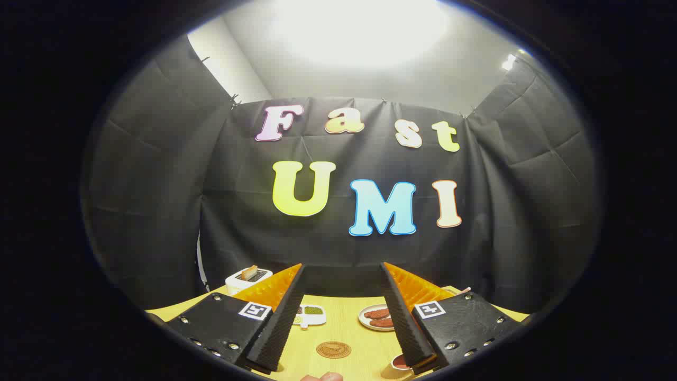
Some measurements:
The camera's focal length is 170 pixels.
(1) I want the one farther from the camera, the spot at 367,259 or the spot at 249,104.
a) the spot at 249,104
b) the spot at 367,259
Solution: a
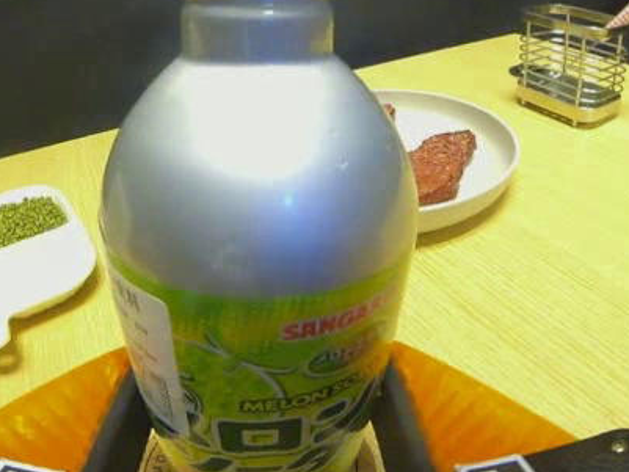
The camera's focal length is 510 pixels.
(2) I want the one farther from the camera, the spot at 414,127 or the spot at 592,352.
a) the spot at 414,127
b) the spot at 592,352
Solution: a
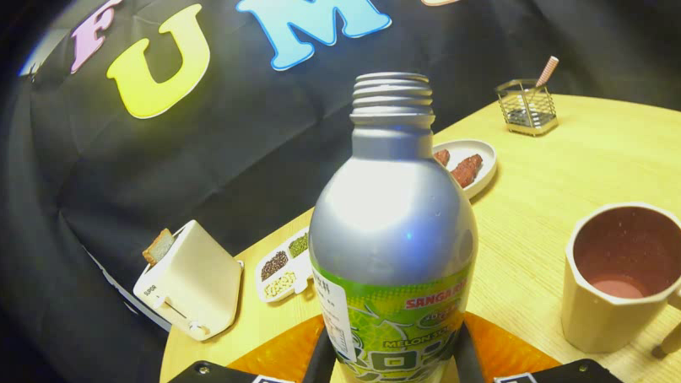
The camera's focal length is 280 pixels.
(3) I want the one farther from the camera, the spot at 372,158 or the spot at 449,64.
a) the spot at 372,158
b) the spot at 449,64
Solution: b
